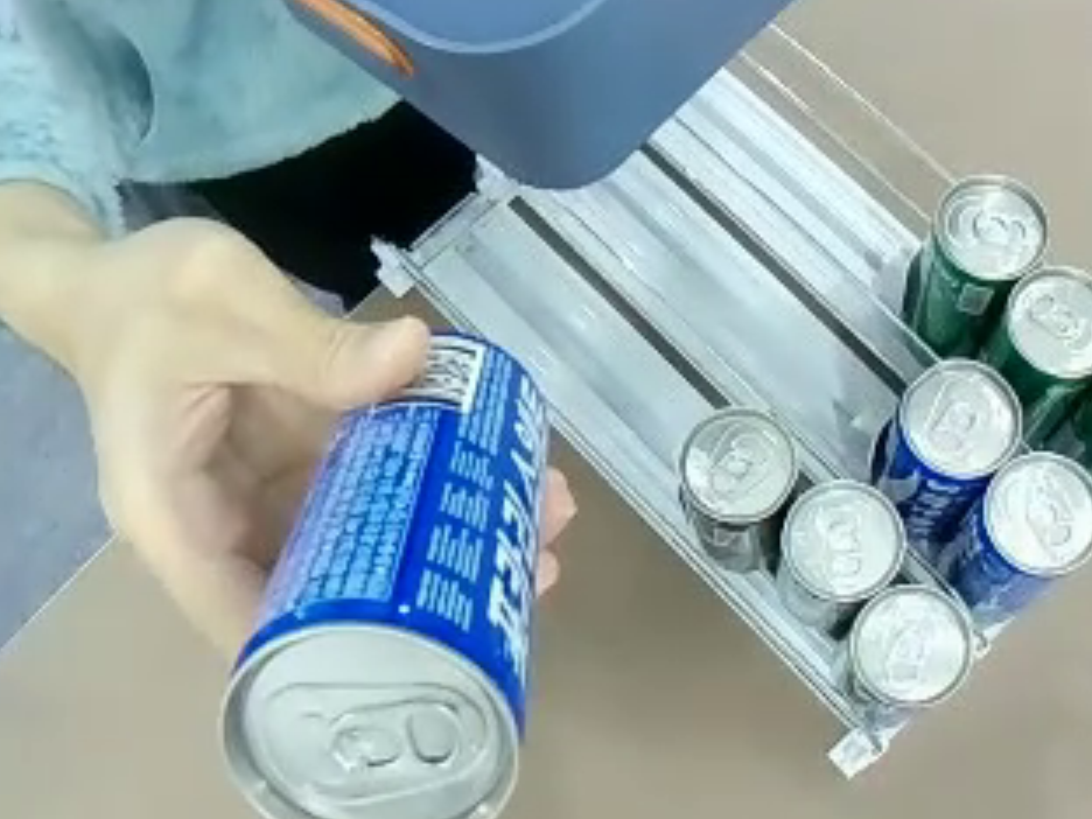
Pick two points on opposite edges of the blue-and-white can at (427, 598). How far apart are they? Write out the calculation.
True size ≈ 4.6 cm
Edge pixels: (274, 576), (531, 613)
Size in the image = √((531 - 274)² + (613 - 576)²) = 260 px
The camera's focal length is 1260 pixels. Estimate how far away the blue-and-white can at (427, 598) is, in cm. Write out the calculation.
Depth = focal length × true size / size in the image = 1260 × 4.6 / 260 = 22.3 cm
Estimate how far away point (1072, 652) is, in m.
0.621
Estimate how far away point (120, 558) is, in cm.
69.2
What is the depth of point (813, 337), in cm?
66.5
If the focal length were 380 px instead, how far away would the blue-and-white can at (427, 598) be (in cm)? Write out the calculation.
Depth = focal length × true size / size in the image = 380 × 4.6 / 260 = 6.7 cm
